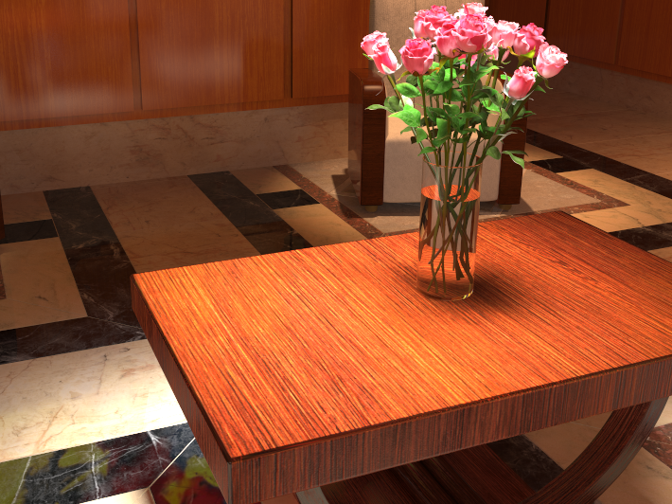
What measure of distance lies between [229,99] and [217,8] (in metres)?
0.46

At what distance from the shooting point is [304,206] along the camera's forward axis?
392 centimetres

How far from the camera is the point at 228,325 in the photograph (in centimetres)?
162

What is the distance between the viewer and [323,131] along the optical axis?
457 cm

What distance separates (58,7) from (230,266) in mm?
2424

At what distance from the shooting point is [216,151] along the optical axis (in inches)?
172

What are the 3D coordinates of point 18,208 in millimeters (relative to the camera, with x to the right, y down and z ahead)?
(-1468, -197, 3804)

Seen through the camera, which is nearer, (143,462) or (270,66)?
(143,462)

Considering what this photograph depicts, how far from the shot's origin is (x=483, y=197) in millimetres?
3845

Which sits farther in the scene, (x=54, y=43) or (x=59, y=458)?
(x=54, y=43)

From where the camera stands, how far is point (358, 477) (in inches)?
78.7

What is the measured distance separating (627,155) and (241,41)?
90.1 inches

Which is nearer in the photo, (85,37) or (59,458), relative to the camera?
(59,458)

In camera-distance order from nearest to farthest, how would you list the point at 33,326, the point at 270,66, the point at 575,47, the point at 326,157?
1. the point at 33,326
2. the point at 270,66
3. the point at 326,157
4. the point at 575,47

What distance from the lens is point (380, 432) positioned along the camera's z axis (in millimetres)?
1331

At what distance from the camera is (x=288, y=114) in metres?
4.45

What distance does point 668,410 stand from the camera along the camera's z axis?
239 centimetres

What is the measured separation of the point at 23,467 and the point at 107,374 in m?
0.45

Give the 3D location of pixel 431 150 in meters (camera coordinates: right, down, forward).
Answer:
(0.18, -0.19, 1.59)

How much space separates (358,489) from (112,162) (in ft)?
8.74

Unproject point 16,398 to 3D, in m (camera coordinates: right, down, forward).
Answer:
(-0.90, 0.41, 2.34)

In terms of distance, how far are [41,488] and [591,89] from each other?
17.6 feet

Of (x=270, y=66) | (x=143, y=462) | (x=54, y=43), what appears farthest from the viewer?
(x=270, y=66)
